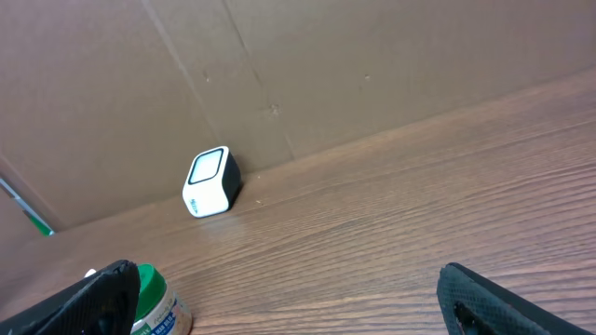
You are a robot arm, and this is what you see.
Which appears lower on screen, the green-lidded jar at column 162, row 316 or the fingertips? In the camera image, the green-lidded jar at column 162, row 316 appears lower than the fingertips.
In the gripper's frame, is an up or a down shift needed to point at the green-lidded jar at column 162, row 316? In the tool frame, pointing straight at the green-lidded jar at column 162, row 316 requires the gripper to move down.
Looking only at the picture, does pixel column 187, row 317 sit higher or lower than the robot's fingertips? In the picture, pixel column 187, row 317 appears lower than the robot's fingertips.
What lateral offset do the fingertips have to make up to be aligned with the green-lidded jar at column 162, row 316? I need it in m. The side-to-side move that centers the gripper on the green-lidded jar at column 162, row 316 is 0.139 metres left.
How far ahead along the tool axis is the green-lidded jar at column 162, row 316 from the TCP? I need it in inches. Measured along the approach axis, the fingertips are short of the green-lidded jar at column 162, row 316 by 5.7 inches.
